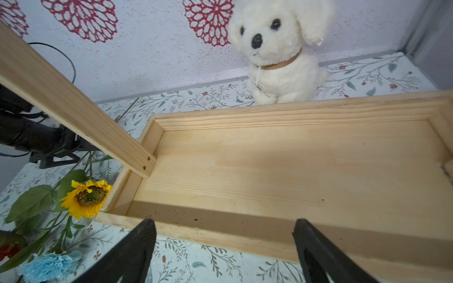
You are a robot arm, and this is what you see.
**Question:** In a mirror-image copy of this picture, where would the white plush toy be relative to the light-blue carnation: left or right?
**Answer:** left

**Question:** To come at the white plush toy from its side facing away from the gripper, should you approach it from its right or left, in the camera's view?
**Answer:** right

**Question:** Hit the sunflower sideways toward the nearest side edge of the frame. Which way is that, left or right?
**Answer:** left

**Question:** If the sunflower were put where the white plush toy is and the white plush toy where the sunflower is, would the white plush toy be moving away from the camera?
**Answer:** yes

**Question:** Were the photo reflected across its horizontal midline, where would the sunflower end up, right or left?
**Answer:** left

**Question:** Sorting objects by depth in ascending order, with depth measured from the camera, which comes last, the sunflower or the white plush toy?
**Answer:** the sunflower

